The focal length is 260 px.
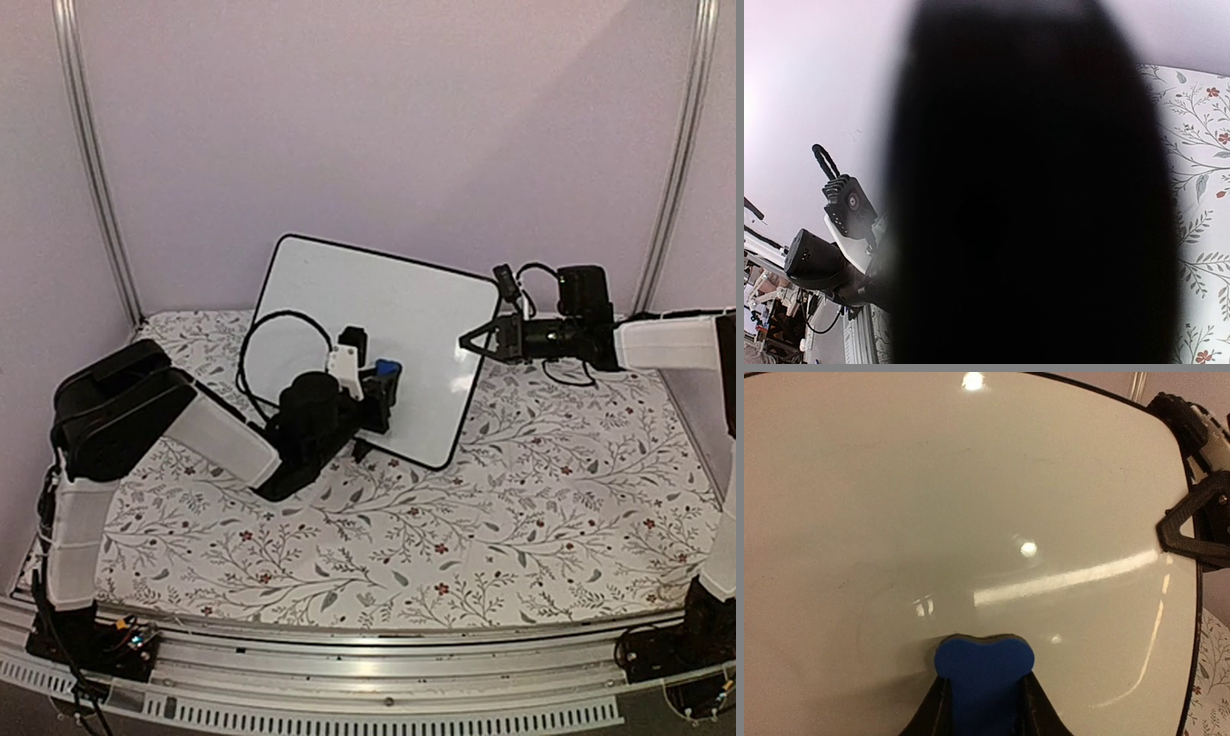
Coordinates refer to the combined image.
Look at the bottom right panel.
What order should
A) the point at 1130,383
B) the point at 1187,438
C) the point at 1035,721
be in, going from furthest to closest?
1. the point at 1130,383
2. the point at 1187,438
3. the point at 1035,721

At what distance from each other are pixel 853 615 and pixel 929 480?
0.069 meters

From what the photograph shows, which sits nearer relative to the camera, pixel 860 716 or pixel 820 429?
pixel 860 716

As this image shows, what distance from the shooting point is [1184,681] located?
11.1cm

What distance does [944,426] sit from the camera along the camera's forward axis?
0.398 ft

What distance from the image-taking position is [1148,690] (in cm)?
10.9

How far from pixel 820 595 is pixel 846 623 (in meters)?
0.018

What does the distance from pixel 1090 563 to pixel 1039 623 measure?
0.039 metres

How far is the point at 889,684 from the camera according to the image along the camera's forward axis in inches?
3.67

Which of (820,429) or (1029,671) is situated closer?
(1029,671)

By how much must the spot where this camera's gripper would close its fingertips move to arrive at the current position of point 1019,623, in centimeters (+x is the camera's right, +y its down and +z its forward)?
(1.4, -2.0, 1.4)

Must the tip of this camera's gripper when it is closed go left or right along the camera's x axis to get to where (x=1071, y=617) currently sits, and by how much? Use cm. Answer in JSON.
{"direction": "right", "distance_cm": 3.9}

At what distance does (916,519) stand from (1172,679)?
16.5 cm

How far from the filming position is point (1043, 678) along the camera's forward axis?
10.3cm

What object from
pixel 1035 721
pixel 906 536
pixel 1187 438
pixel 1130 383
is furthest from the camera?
pixel 1130 383

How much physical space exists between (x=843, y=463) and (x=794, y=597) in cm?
6.8

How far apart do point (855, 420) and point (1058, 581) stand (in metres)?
0.133

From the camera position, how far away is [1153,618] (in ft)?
0.381

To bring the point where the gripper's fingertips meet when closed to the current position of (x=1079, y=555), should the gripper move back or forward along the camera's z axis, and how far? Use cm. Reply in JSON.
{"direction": "forward", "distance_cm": 2.5}

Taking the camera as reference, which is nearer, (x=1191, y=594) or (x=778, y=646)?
(x=778, y=646)

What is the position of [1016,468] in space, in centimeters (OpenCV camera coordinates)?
(1.5, -4.0, 12.2)

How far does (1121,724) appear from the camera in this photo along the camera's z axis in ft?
0.339

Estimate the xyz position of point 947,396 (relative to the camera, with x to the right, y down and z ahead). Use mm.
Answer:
(-21, -86, 126)

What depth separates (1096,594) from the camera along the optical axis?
4.54 inches

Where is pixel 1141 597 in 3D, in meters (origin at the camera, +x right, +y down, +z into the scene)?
(0.082, 0.025, 0.118)

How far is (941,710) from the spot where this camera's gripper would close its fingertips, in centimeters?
2.7

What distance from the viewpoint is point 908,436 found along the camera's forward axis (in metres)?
0.117
